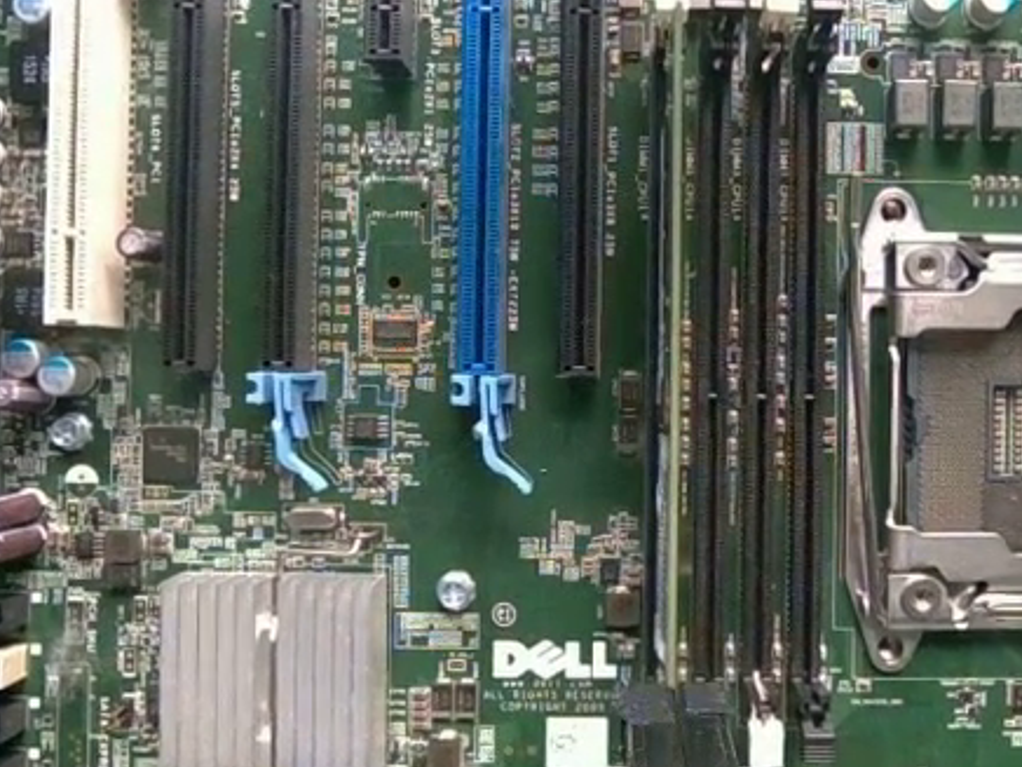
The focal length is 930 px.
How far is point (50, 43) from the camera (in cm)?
19.3
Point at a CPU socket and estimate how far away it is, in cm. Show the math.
Pixel: (1013, 409)
Endpoints: (1019, 235), (1019, 629)
Size in pixels = 629 − 235 = 394 px
Physical size ≈ 8.4 cm
Depth = focal length × physical size ÷ size in pixels = 930 × 8.4 ÷ 394 = 19.8 cm
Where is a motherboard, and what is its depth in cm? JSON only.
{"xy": [575, 247], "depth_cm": 19.5}
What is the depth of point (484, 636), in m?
0.198
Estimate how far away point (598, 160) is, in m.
0.197
